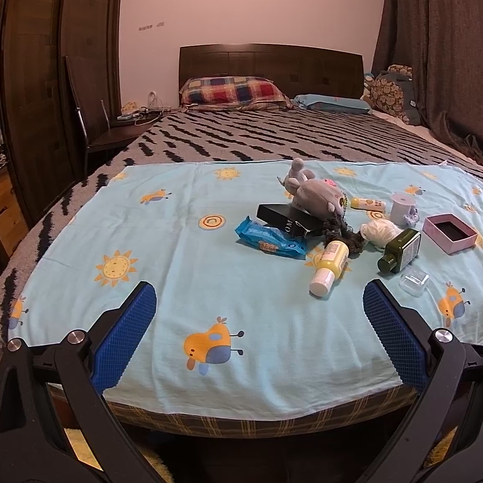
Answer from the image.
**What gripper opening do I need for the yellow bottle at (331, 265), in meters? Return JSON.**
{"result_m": 0.031}

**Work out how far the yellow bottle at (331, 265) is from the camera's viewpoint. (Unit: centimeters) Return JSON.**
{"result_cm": 28.3}

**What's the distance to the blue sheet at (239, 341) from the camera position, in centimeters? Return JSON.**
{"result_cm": 22.4}

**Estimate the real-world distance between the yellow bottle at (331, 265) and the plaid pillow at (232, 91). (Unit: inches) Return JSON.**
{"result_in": 56.8}

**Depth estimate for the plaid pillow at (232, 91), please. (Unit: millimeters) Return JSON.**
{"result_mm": 1452}

